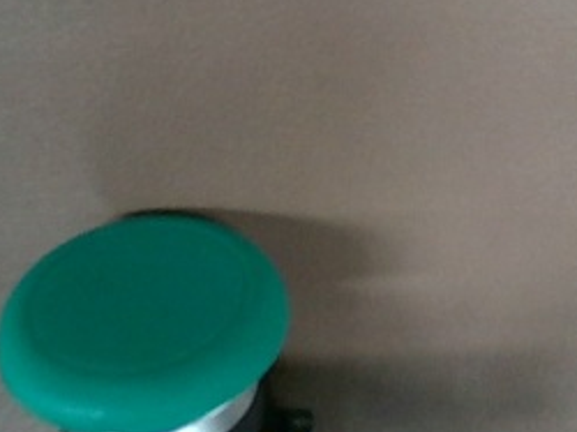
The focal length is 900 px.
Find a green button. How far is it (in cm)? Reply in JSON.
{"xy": [148, 319], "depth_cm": 11.7}
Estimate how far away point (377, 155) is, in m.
0.13
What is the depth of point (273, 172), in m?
0.13
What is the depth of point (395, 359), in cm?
14.7
